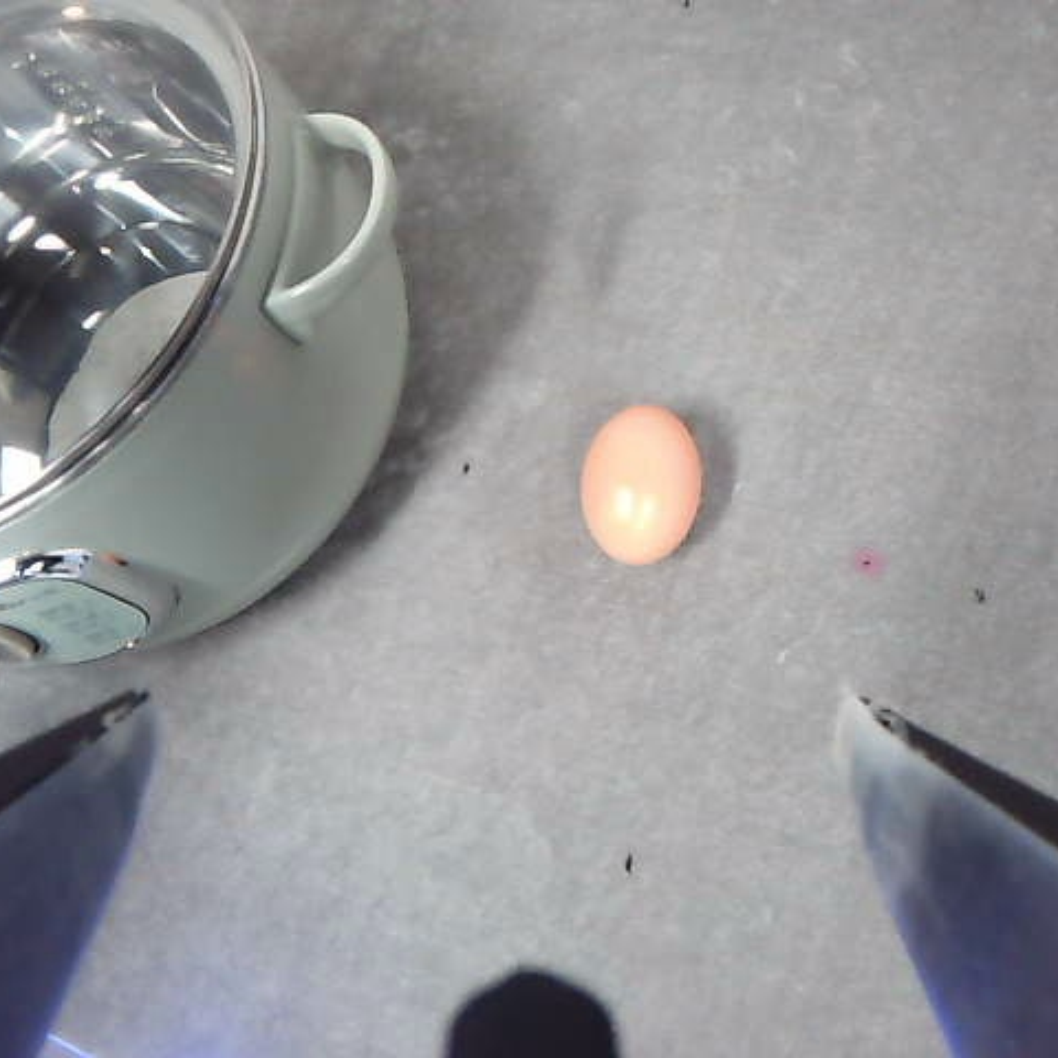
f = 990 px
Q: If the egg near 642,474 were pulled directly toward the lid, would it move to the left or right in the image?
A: left
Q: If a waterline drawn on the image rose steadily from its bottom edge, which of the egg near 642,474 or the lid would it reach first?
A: the egg
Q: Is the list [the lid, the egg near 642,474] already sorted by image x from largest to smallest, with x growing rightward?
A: no
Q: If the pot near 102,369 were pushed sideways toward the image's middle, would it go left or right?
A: right
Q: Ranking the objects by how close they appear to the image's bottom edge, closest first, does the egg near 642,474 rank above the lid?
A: yes
